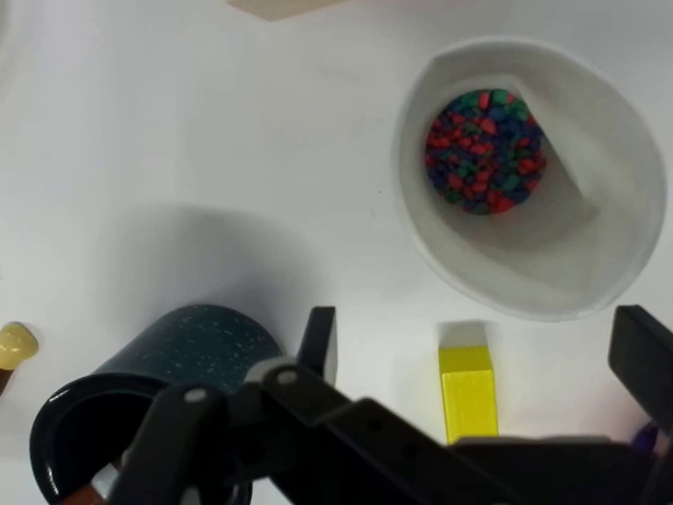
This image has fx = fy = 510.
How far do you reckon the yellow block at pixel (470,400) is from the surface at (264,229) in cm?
14.7 centimeters.
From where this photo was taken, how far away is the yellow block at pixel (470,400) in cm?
27.3 centimeters.
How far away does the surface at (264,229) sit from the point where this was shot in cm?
29.3 centimeters.
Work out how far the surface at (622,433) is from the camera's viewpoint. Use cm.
29.7 centimeters.
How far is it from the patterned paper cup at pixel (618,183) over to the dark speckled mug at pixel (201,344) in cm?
20.7 centimeters.
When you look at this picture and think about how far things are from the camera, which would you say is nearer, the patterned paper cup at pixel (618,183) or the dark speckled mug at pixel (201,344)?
The patterned paper cup.
